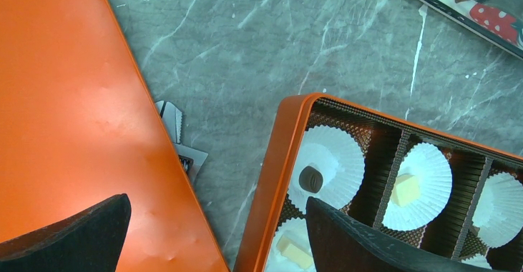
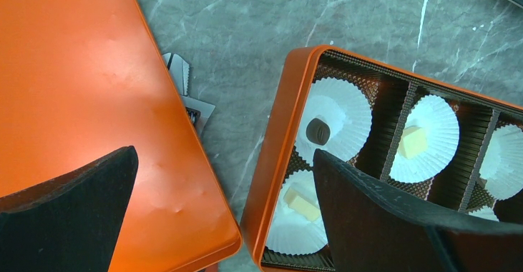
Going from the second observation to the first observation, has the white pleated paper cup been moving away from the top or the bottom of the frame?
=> the top
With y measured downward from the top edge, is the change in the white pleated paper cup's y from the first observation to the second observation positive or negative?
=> negative
